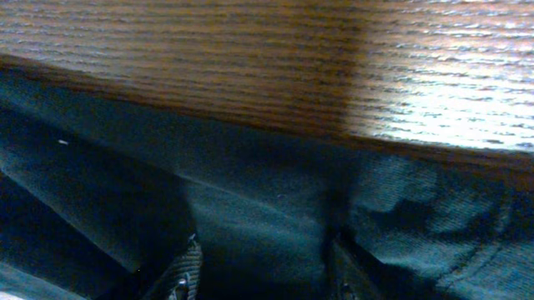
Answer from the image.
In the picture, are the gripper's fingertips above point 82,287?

yes

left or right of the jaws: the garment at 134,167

left

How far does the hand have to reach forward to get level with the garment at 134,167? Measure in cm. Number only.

1.2

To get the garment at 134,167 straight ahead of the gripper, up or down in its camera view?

up

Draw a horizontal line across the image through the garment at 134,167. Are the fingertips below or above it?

below

